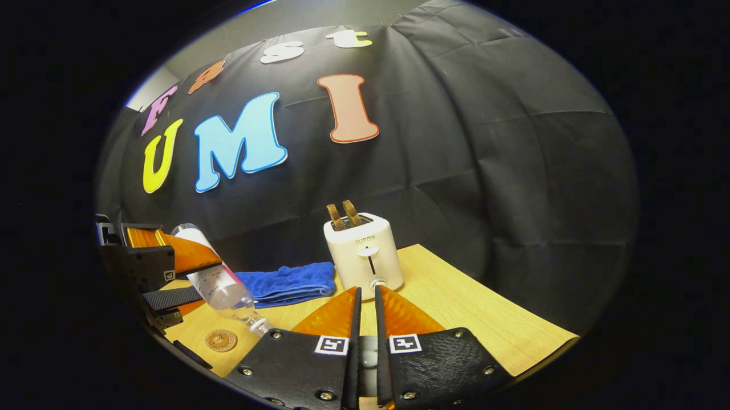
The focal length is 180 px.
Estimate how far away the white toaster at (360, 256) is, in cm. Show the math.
Real size ≈ 11.6 cm
Opposite edges: (334, 264), (395, 247)
Size in pixels = √((395 − 334)² + (264 − 247)²) = 63 px
Distance = focal length × real size / size in pixels = 180 × 11.6 / 63 = 33.1 cm
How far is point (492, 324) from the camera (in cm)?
15.8
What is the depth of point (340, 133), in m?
0.510
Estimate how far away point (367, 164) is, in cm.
53.8
